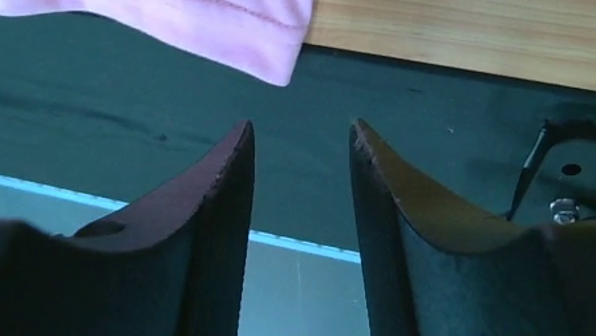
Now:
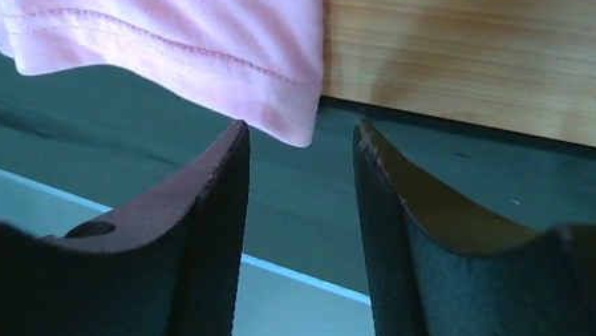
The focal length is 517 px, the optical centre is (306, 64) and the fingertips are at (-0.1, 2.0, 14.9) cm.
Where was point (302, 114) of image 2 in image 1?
[287, 56]
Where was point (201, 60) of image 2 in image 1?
[195, 5]
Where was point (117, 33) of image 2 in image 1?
out of view
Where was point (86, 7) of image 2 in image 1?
out of view
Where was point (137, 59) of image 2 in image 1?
[122, 4]
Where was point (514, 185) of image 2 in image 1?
[451, 114]
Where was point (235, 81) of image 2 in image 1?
[226, 26]
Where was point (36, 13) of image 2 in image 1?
out of view
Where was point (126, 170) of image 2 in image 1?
[61, 133]
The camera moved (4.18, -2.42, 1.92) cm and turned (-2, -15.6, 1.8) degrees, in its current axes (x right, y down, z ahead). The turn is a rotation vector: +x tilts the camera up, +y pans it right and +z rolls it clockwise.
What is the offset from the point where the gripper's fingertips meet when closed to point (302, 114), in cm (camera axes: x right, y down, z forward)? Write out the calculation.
Same point in image 1: (287, 56)
Lens distortion: small
With the camera's turn undone = (287, 56) rotated by (2, 15.6, -1.8) degrees = (430, 36)
Shift in x = 430 - 302 = 128 px
Pixels from centre = 430 - 306 = 124 px
Depth = (focal length * move right - pixels from centre * move ahead) / shift = (517 * 4.18 - 124 * 1.92) / 128 = (2161.06 - 238.08) / 128 = 1922.98 / 128 = 15.0 cm
Right of the camera = (x - centre x) * depth / focal length = (302 - 306) * 15.0 / 517 = -0.1 cm
Down from the camera = (y - centre y) * depth / focal length = (114 - 64) * 15.0 / 517 = 1.5 cm
From the fingertips = (right, down, depth) - fingertips = (-0.1, 1.5, 15.0) - (-0.1, 2.0, 14.9) = (0.0, -0.5, 0.1) cm
Would closing now pinch that exact spot? yes
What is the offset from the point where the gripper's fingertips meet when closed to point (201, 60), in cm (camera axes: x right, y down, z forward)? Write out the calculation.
Same point in image 1: (195, 5)
Lens distortion: small
With the camera's turn undone = (195, 5) rotated by (2, 15.6, -1.8) degrees = (335, -11)
Shift in x = 335 - 201 = 134 px
Pixels from centre = 335 - 306 = 29 px
Depth = (focal length * move right - pixels from centre * move ahead) / shift = (517 * 4.18 - 29 * 1.92) / 134 = (2161.06 - 55.68) / 134 = 2105.38 / 134 = 15.7 cm
Right of the camera = (x - centre x) * depth / focal length = (201 - 306) * 15.7 / 517 = -3.2 cm
Down from the camera = (y - centre y) * depth / focal length = (60 - 64) * 15.7 / 517 = -0.1 cm
From the fingertips = (right, down, depth) - fingertips = (-3.2, -0.1, 15.7) - (-0.1, 2.0, 14.9) = (-3.1, -2.1, 0.8) cm
Would closing now pinch that exact spot? no
